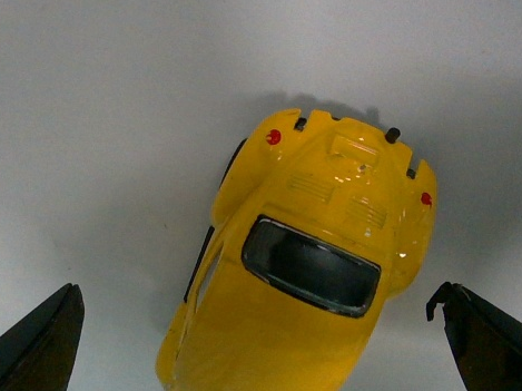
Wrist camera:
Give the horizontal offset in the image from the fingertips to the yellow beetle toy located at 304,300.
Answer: right: 0.8 cm
